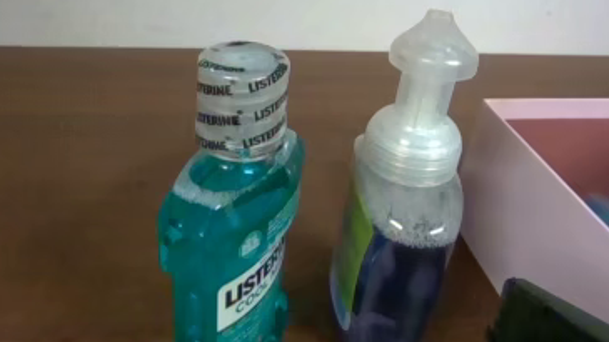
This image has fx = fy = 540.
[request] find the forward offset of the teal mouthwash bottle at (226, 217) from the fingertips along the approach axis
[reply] 7.7 cm
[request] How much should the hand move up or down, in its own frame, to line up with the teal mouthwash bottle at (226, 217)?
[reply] down: 3.7 cm
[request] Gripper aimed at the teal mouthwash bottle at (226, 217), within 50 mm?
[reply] yep
